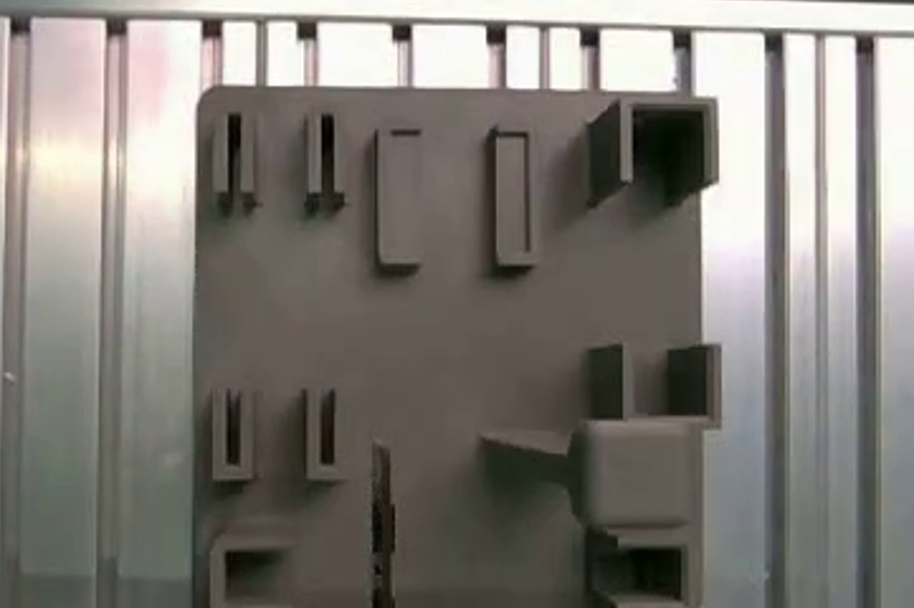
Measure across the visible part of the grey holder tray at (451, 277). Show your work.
Actual span ≈ 20.1 cm
Opposite edges: (196, 354), (715, 354)
Span in pixels = 715 - 196 = 519 px
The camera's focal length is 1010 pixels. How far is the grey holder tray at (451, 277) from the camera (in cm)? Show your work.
Depth = focal length · actual span / span in pixels = 1010 · 20.1 / 519 = 39.1 cm
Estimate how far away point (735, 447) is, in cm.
41.7
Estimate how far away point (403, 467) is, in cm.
40.7
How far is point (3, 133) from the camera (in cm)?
41.1
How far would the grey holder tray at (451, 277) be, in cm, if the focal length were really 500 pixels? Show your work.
Depth = focal length · actual span / span in pixels = 500 · 20.1 / 519 = 19.4 cm
